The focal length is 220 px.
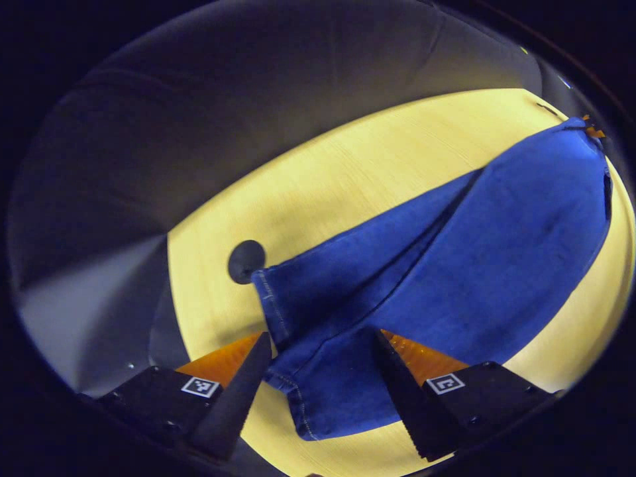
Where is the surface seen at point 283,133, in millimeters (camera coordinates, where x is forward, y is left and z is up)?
(246, 45, 157)

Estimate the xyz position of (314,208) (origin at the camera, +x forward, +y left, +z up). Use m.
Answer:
(0.252, 0.004, 0.041)

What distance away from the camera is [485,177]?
0.599ft

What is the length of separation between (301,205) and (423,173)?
0.529ft

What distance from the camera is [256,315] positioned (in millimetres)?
212

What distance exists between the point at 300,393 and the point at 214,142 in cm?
31.4

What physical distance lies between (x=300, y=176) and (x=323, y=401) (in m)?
0.302

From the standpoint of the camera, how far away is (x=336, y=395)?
143 millimetres

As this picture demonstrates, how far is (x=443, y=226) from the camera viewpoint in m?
0.184

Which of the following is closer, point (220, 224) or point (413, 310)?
point (413, 310)

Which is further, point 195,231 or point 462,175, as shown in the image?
point 195,231

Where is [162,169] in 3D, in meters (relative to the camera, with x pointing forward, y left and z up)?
(0.186, 0.181, 0.092)

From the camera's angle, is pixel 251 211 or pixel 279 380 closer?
pixel 279 380

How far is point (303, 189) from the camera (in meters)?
0.268

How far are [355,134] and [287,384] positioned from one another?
370 mm

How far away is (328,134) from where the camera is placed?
0.293 m

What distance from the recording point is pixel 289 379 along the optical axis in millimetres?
159

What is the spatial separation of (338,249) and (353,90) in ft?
0.753

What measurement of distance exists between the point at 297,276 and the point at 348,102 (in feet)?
0.856

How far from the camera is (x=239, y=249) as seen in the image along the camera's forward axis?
0.256m

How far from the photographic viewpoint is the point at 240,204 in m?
0.287
